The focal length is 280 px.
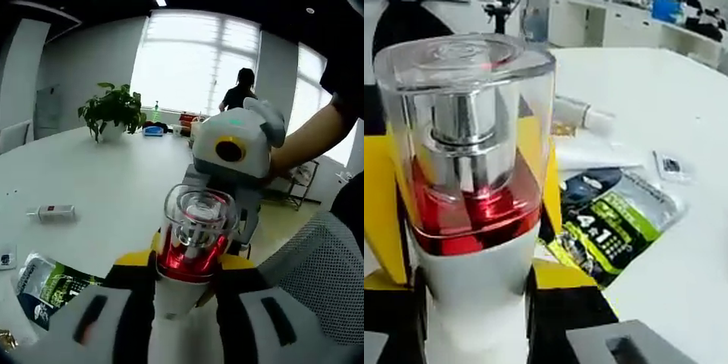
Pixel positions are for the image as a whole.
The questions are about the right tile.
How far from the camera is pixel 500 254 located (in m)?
0.079

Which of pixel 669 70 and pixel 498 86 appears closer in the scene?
pixel 498 86

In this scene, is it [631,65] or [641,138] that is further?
[631,65]

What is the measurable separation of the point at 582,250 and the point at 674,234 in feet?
0.338

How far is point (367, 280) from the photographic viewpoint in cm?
7.9

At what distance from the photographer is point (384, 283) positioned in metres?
0.080

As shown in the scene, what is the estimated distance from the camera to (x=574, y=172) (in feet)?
1.044

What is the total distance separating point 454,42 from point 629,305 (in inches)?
8.24

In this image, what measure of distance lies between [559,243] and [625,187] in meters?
0.107

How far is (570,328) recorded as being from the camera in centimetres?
7.3

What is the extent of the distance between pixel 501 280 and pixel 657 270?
18.4 cm

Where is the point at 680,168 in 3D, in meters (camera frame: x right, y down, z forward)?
(0.183, -0.012, 0.348)

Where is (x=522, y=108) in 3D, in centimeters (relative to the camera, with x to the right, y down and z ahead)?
(-0.5, -1.6, 6.1)

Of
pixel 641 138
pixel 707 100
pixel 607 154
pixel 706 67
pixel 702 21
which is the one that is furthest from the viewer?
pixel 702 21

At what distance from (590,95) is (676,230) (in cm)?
32.4

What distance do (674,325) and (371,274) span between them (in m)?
0.210

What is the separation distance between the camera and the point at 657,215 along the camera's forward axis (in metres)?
0.271

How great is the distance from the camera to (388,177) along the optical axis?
0.078 m

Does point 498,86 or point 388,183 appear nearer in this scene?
point 498,86

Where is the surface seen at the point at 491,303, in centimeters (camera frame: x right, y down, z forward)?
(-1.7, 4.4, 9.1)

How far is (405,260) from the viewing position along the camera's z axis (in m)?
0.081

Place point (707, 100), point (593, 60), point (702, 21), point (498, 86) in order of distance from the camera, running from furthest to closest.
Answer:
point (702, 21)
point (593, 60)
point (707, 100)
point (498, 86)

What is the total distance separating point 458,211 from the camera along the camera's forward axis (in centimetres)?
6.6
